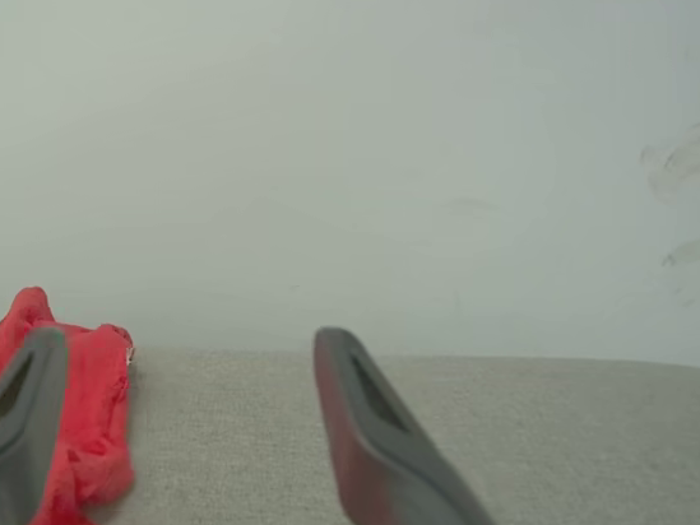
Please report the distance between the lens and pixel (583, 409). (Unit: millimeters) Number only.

422

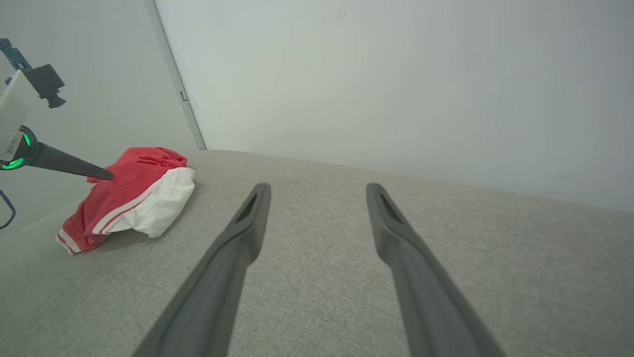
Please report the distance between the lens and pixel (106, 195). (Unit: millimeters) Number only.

305

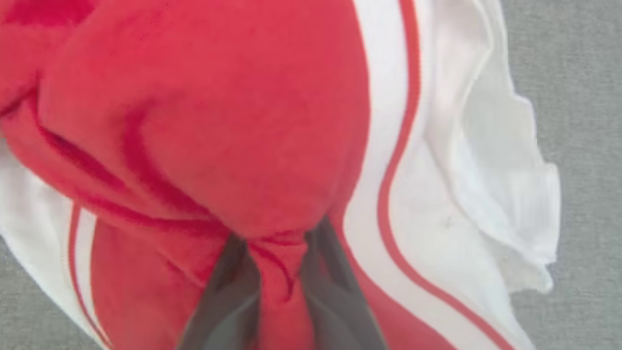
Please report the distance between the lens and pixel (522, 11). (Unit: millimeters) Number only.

230

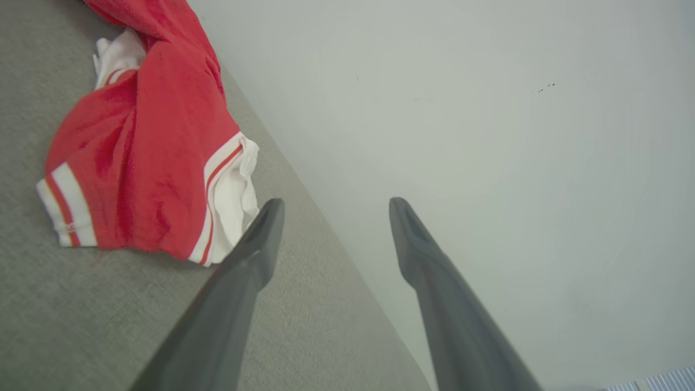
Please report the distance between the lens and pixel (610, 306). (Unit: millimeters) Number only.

767

